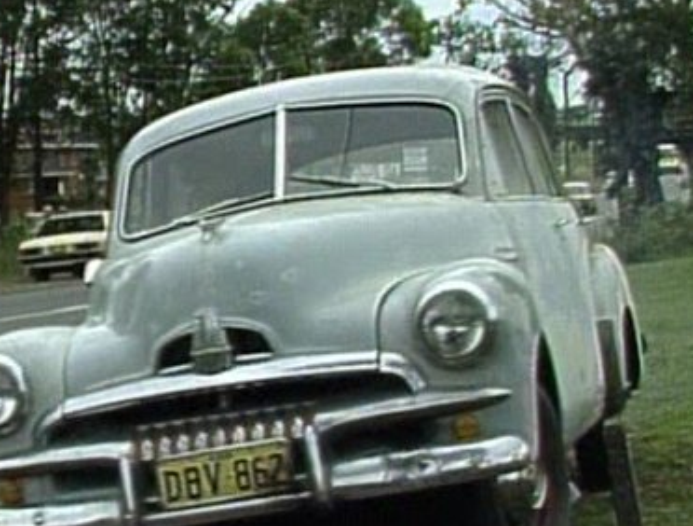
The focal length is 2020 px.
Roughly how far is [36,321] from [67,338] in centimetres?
1738

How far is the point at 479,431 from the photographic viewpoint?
229 inches

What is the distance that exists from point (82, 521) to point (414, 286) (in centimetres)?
121

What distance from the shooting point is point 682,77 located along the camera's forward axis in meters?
40.8

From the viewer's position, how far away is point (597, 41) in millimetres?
40746

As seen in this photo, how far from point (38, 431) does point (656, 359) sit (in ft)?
26.9

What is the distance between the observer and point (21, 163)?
58088 mm

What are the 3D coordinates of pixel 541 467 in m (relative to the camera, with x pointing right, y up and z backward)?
(0.61, -0.64, -6.37)

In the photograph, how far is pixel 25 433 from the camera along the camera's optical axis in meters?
6.00

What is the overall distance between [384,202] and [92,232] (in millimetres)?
34489

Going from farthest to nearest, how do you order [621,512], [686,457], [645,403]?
1. [645,403]
2. [686,457]
3. [621,512]

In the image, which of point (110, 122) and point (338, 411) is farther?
point (110, 122)

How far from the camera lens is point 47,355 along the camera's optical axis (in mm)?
6152

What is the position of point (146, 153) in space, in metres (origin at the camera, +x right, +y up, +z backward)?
(-0.77, 0.42, -7.76)

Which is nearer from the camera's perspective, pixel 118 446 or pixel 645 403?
pixel 118 446

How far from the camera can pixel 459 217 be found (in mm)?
6632

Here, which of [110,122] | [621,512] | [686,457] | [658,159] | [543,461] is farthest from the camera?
[110,122]

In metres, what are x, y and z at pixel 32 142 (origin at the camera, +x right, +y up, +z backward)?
(-8.45, 3.24, -54.26)

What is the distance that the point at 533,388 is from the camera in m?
6.03

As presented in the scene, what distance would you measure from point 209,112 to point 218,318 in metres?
1.68

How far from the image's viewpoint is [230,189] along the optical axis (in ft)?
24.0

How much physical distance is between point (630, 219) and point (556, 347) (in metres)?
30.6

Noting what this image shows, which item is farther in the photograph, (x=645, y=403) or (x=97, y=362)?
(x=645, y=403)
